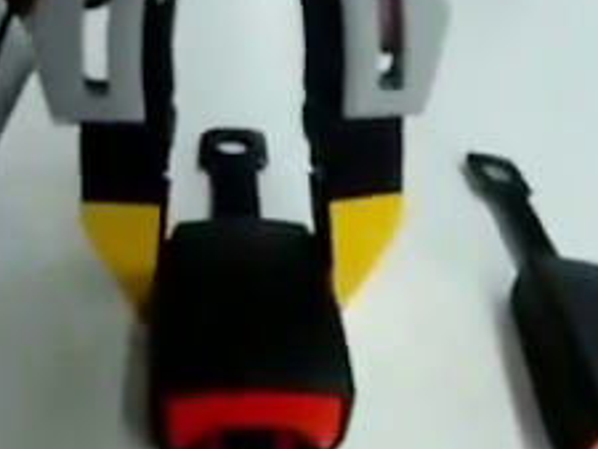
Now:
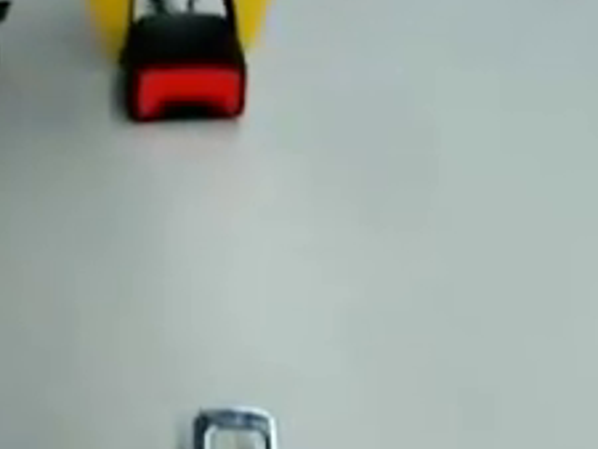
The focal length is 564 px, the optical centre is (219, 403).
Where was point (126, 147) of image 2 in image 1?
out of view
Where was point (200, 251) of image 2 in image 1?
out of view
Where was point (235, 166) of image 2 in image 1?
out of view
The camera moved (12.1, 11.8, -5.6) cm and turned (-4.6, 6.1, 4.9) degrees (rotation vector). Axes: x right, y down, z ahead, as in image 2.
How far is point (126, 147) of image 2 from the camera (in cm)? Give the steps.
Same point in image 1: out of view, so can't triangulate
Estimated depth ≈ 21.1 cm
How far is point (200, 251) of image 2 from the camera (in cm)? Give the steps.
Same point in image 1: out of view, so can't triangulate
Estimated depth ≈ 18.9 cm
